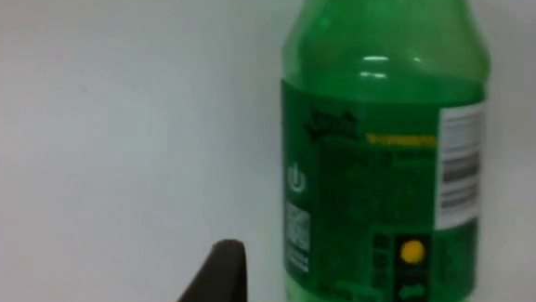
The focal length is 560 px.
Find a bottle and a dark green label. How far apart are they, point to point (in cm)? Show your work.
Bottle: pixel (387, 60), depth ≈ 15.4 cm
Dark green label: pixel (381, 177), depth ≈ 15.2 cm
Offset in the image plane ≈ 3.1 cm
Depth offset = 15.4 - 15.2 = 0.2 cm
Straight-line distance = sqrt(offset in the image plane^2 + depth offset^2) = sqrt(3.1^2 + 0.2^2) = 3.1 cm
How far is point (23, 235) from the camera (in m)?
0.212
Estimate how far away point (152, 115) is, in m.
0.204
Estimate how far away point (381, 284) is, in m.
0.159
